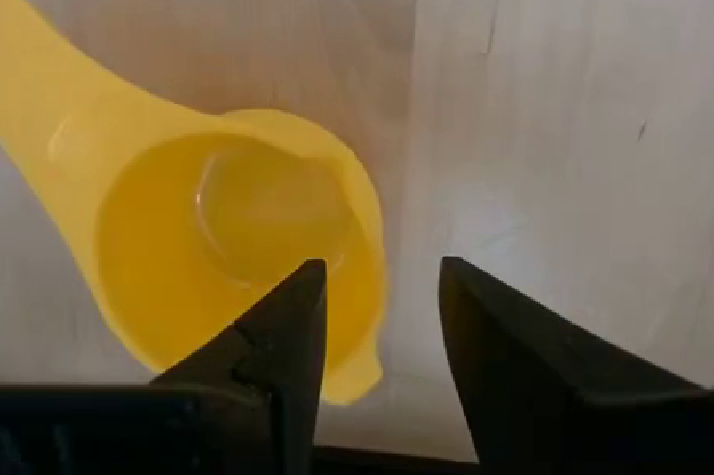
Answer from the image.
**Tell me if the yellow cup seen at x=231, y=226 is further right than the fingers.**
no

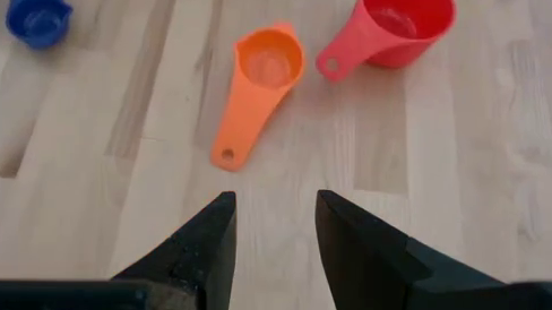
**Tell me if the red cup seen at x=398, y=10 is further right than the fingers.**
yes

